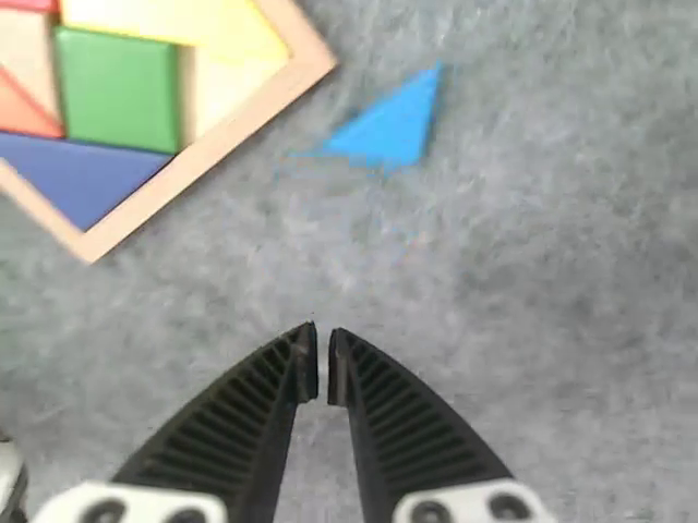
**Question:** Determine whether pixel <506, 289> is located at a distance greater than 30 cm from the camera. (Y/N)
**Answer:** N

**Question:** Please report the distance between the lens and pixel <370, 260>.
**Answer:** 19.7 cm

**Question:** How much distance separates the camera from pixel <201, 136>?
**Answer:** 17.1 cm

**Question:** In terms of distance to the camera, which is greater: pixel <56, 223> or pixel <507, 367>?
**Answer:** Pixel <507, 367>

